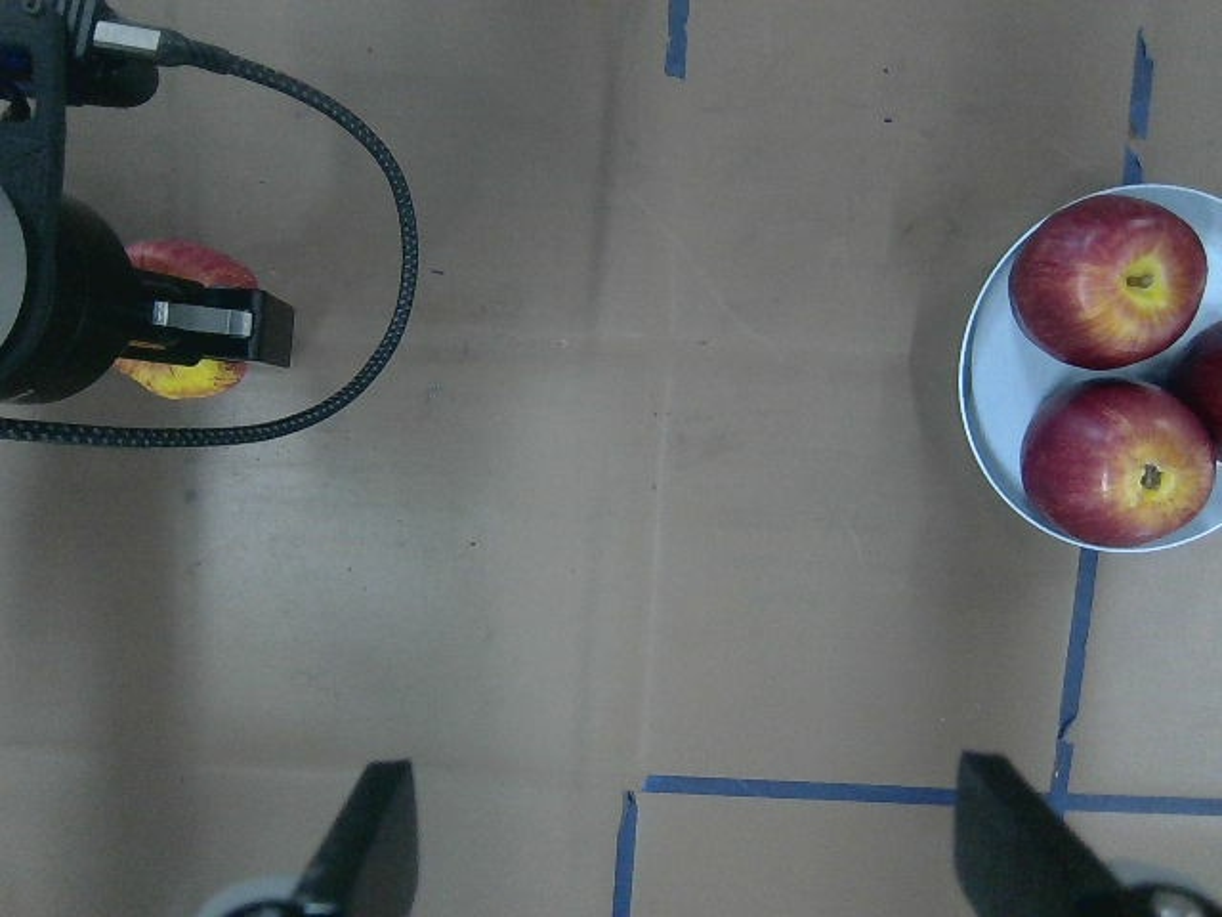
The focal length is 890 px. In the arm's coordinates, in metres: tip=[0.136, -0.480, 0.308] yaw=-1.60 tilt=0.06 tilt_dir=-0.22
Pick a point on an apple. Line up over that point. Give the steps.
Apple: at (1110, 276)
Spot straight below the gripper: (634, 536)
Error right in the image ≈ 0.208 m
Error up in the image ≈ 0.119 m
Image right, in the arm's axes = (cos(yaw), sin(yaw)) = (cos(-1.60), sin(-1.60)) = (-0.029, -1.000)
Image up, in the arm's axes = (-sin(yaw), cos(yaw)) = (1.000, -0.029)
Move = error right × image right + error up × image up = 0.208 × (-0.029, -1.000) + 0.119 × (1.000, -0.029) = (0.113, -0.211) m
Target = tip + move = (0.136, -0.480) + (0.113, -0.211) = (0.249, -0.691) m
Length of the move = √(0.113² + (-0.211)²) = 0.239 m
Already lined up (within 0.02 m)? 0.239 ≥ 0.02, so no
